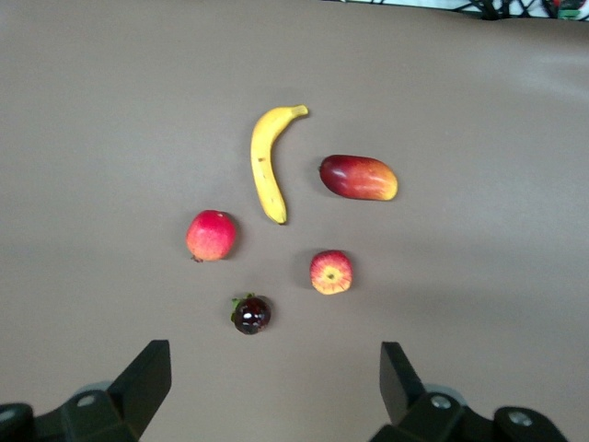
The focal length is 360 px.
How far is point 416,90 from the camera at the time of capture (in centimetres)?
56.9

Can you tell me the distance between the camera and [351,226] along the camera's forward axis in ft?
1.939

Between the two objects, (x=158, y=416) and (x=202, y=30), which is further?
(x=158, y=416)

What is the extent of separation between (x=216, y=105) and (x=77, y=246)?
0.349 metres

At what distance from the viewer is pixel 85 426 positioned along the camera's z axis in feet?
0.310

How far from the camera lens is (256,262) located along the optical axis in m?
0.606

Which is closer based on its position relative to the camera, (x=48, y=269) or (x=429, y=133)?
(x=429, y=133)

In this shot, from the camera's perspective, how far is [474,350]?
590 mm

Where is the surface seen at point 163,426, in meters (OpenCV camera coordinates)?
(-0.242, 0.365, 0.639)

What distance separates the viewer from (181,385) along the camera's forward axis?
0.631m

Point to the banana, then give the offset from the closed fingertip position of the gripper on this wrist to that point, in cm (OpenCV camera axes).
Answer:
(266,164), offset (-3.8, -15.7, 39.2)

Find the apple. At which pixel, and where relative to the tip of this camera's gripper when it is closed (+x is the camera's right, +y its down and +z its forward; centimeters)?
(330, 273), offset (6.0, 0.9, 36.7)

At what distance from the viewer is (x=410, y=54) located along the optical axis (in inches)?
22.28

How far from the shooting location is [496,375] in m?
0.589

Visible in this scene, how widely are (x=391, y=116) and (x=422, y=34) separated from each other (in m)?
0.137

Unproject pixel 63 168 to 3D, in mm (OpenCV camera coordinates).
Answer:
(-410, -100, 619)

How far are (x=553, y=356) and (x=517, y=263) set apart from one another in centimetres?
16.6

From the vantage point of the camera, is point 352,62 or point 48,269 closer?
point 352,62

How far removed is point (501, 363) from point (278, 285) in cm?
39.2
